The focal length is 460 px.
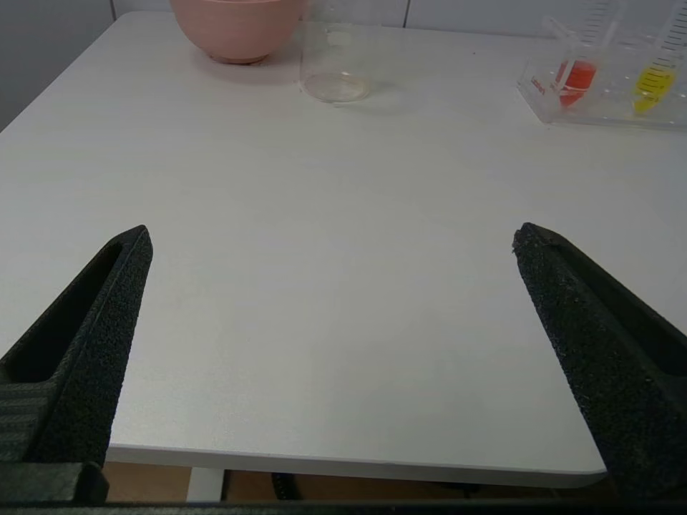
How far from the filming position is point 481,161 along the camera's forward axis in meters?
0.402

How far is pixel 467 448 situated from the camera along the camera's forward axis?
222 millimetres

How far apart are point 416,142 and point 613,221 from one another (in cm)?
16.4

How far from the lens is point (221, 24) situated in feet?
1.457

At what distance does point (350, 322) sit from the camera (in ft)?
0.875

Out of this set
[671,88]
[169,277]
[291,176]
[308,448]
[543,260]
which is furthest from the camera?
[671,88]

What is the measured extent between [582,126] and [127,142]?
420mm

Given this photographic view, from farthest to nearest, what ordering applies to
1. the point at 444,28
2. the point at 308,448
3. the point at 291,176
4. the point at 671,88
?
1. the point at 444,28
2. the point at 671,88
3. the point at 291,176
4. the point at 308,448

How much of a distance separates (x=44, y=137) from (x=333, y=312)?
0.295 m

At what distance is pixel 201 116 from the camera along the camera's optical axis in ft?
1.343

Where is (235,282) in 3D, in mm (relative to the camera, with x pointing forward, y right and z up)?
(277, -67, -15)

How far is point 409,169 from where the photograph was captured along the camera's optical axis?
38.2 cm

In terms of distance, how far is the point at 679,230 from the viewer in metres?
0.365

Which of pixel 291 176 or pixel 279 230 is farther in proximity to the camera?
pixel 291 176

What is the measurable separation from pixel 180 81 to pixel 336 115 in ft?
0.547

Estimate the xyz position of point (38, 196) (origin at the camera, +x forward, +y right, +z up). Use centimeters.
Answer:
(31.2, -22.1, 4.4)

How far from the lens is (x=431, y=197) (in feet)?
1.182

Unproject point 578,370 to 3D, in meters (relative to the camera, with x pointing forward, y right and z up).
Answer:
(0.097, 0.047, -0.023)

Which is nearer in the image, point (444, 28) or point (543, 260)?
point (543, 260)

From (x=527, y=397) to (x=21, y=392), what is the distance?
0.772 ft

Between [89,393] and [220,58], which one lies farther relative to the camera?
[220,58]

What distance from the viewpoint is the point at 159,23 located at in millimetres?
549

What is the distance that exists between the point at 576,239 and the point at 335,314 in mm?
191
